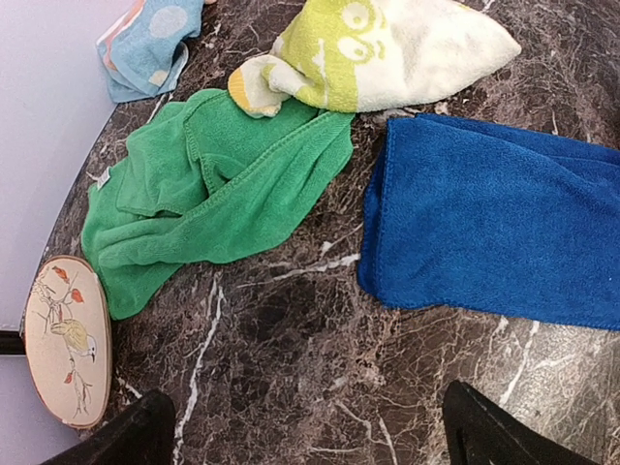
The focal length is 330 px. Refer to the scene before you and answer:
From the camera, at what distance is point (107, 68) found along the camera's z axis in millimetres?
336

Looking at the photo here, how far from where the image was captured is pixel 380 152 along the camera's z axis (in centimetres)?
24.5

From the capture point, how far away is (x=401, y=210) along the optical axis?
0.219 meters

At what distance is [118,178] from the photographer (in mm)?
327

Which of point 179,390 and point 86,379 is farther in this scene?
point 86,379

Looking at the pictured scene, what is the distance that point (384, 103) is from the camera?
0.220 meters

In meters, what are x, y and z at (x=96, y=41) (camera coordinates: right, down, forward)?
(-0.269, -0.252, 0.327)

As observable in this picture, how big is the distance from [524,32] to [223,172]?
306 millimetres

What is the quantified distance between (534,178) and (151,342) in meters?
0.342

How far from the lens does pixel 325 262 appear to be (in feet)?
0.792

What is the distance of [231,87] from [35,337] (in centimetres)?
38.7

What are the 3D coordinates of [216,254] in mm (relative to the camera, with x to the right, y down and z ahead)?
(-64, 15, 242)

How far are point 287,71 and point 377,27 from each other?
81 mm

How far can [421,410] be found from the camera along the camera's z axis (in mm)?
196

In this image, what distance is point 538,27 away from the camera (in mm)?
220

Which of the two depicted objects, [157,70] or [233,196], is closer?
[233,196]

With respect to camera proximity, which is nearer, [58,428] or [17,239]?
[58,428]
